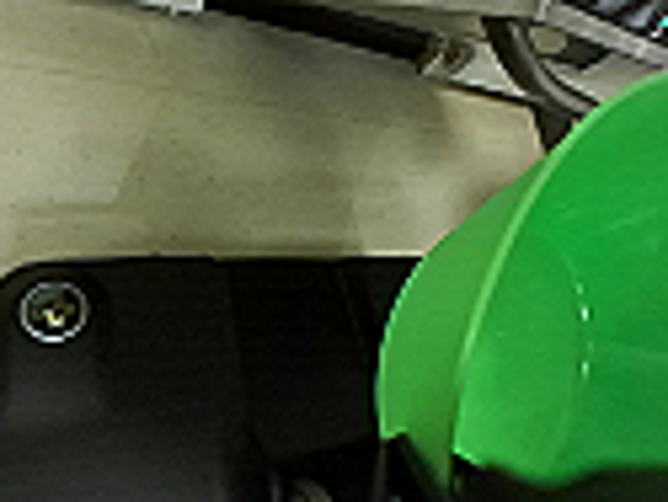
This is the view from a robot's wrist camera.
Point (88, 381) is at a depth of 17 inches.
Of the pale floor at (157, 141) and the green bowl at (638, 291), the one farther from the camera is the pale floor.
Out of point (622, 178) and point (232, 114), closest to the camera is point (622, 178).
Of point (574, 291) and point (157, 477), the one sitting further away is point (157, 477).
The distance between the lens and point (323, 226) is 39 inches.
The distance between the lens and point (553, 237) is 7 inches.
